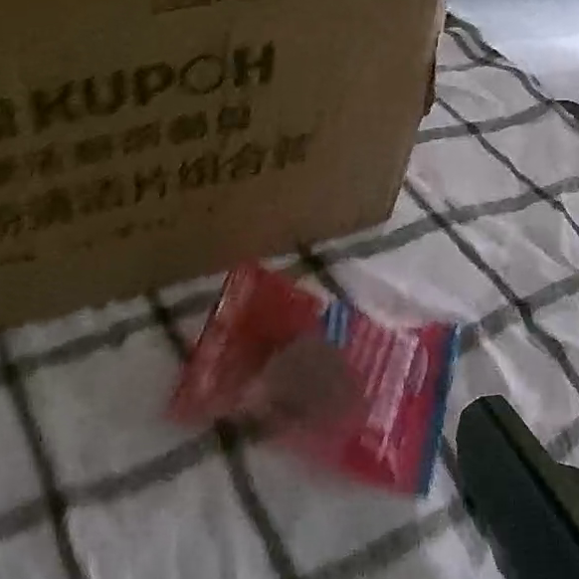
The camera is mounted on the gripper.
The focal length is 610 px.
1. Would the red packet at (351,390) go between two walls 2 cm apart? Answer yes or no.
no
